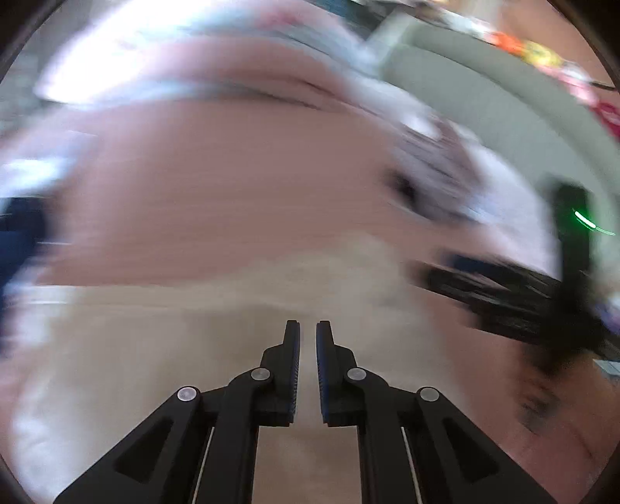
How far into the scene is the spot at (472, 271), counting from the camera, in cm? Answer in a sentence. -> Its depth is about 17.6 centimeters.
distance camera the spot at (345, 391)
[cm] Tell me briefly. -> Looks like 7.8 centimeters.
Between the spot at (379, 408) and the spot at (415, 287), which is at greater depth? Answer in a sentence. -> The spot at (415, 287) sits farther back.
